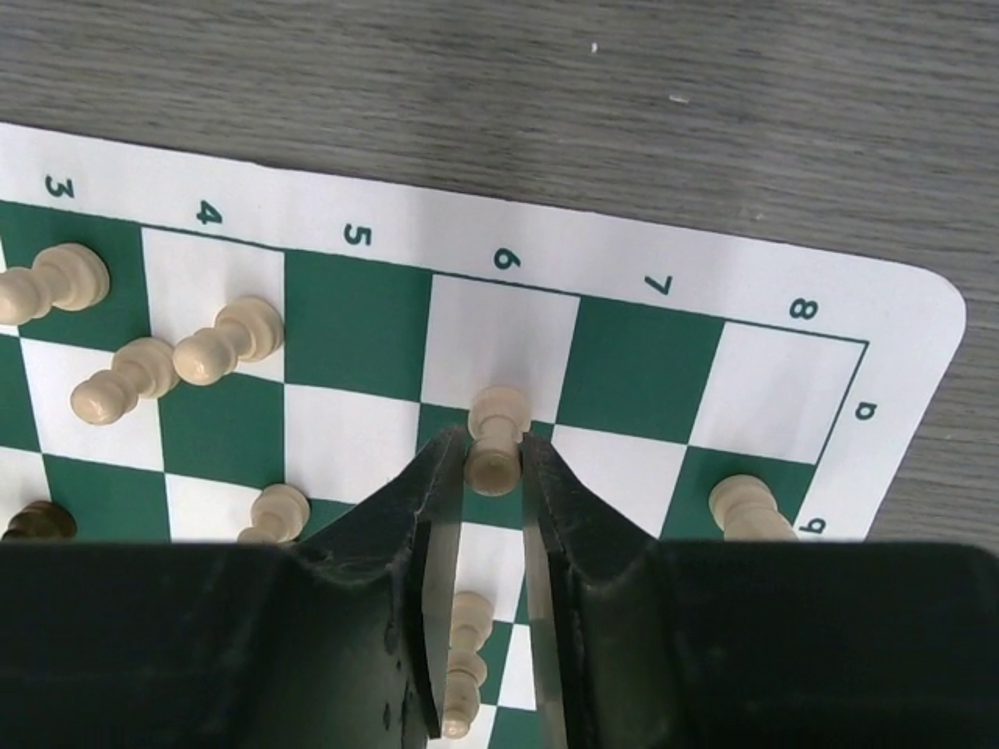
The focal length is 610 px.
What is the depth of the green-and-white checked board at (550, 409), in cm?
16.6
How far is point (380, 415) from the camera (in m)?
0.169
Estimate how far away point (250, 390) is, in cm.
16.7
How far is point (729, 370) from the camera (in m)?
0.158
